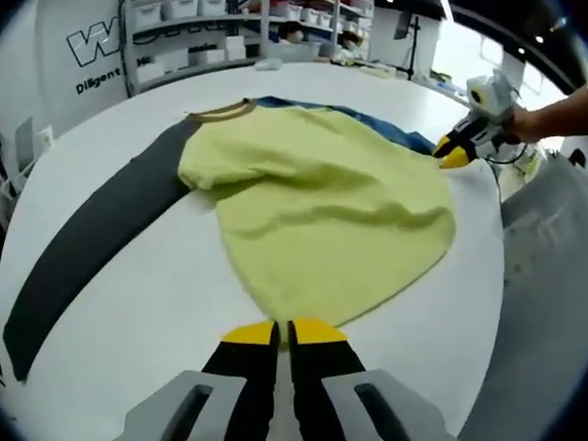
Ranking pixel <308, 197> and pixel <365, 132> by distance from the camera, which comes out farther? pixel <365, 132>
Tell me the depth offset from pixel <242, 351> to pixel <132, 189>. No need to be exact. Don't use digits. twelve centimetres
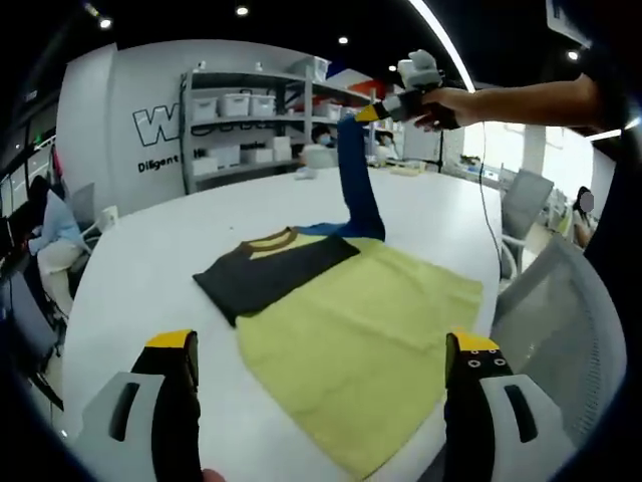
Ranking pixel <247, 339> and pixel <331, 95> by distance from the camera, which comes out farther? pixel <331, 95>
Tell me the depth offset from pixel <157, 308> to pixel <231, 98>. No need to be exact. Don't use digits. one hundred thirty-eight centimetres
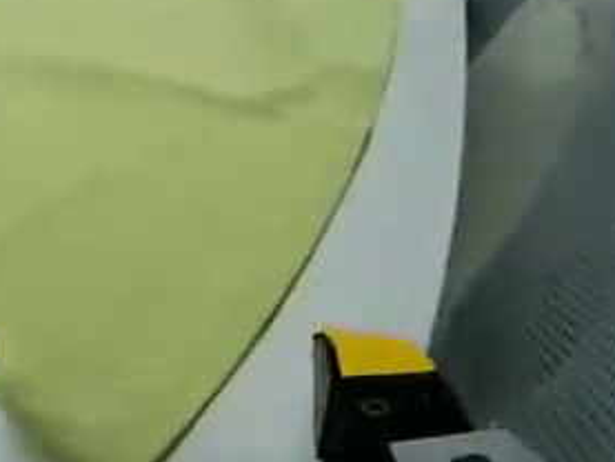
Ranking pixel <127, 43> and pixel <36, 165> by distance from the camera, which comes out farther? pixel <127, 43>
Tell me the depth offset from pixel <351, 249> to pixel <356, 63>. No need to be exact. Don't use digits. six centimetres
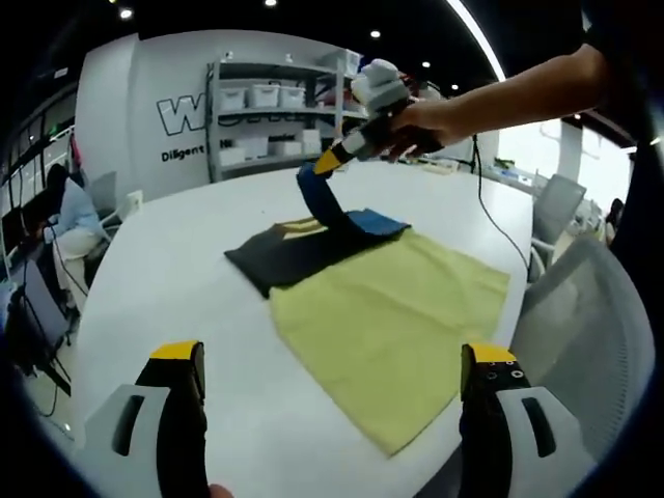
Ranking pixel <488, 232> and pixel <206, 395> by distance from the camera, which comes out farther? pixel <488, 232>
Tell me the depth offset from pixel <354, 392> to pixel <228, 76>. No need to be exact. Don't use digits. one hundred fifty-three centimetres
